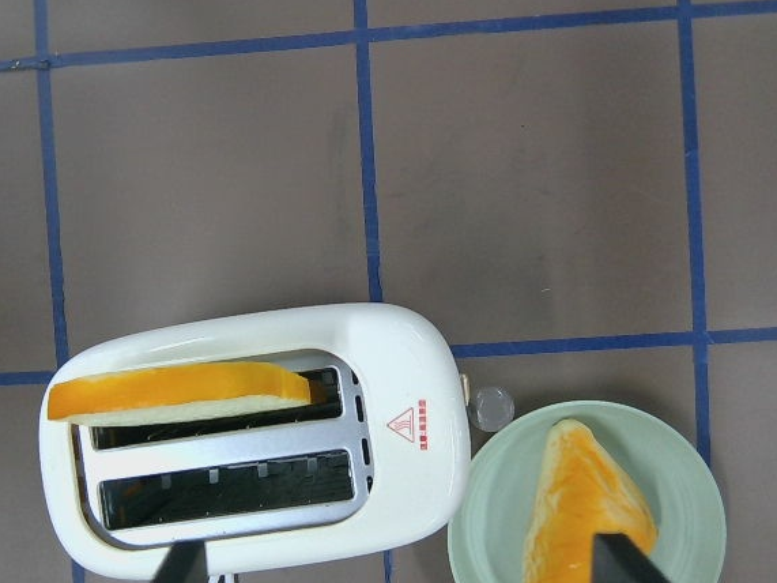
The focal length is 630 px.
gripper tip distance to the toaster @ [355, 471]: 16.1cm.
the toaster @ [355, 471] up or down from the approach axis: Down.
